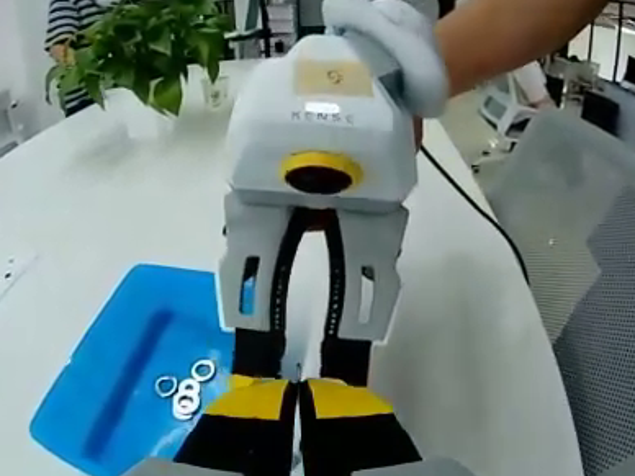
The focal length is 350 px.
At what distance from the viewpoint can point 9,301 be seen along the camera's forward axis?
269mm

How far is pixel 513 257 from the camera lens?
0.34 meters

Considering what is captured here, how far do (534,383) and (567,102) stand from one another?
19.161 ft

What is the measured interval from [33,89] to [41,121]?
319 millimetres

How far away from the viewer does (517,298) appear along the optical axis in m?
0.29

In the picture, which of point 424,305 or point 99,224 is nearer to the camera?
point 424,305

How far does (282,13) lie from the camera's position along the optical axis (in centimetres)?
535.2

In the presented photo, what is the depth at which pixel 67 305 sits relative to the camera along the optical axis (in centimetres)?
27.8

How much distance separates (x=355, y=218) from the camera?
157 mm

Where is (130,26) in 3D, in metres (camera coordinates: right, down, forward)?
(-0.344, -0.392, 0.485)

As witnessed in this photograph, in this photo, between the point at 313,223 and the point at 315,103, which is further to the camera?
the point at 313,223

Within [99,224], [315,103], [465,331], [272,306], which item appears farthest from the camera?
[99,224]

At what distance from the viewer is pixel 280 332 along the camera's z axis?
0.505 ft

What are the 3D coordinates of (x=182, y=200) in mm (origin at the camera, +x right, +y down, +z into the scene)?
(-182, -50, 440)

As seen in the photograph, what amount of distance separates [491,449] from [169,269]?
0.27 m

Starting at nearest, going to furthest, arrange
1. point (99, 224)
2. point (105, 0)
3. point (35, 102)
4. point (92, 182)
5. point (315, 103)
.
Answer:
point (315, 103)
point (99, 224)
point (92, 182)
point (105, 0)
point (35, 102)

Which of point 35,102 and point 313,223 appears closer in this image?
point 313,223

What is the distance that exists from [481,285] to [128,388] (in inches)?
12.70

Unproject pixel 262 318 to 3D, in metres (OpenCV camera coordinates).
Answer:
(-0.024, 0.036, 0.152)

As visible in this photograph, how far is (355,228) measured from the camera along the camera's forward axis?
0.16 metres

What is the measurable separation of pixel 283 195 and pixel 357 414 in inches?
3.52

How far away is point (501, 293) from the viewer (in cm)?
29.9

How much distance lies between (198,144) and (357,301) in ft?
1.82
